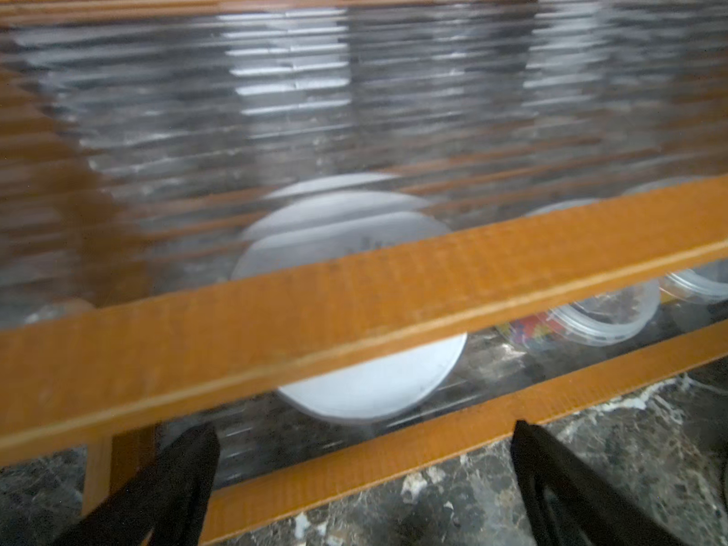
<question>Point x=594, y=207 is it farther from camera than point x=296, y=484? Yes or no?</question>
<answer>No</answer>
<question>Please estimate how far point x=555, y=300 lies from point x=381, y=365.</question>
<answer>2.0in</answer>
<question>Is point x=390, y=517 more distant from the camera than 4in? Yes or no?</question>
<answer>Yes</answer>
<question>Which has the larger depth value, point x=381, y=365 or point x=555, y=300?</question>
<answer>Point x=381, y=365</answer>
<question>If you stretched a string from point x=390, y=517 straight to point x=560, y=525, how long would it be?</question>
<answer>4.9in</answer>
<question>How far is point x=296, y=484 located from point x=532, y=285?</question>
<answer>6.1in</answer>
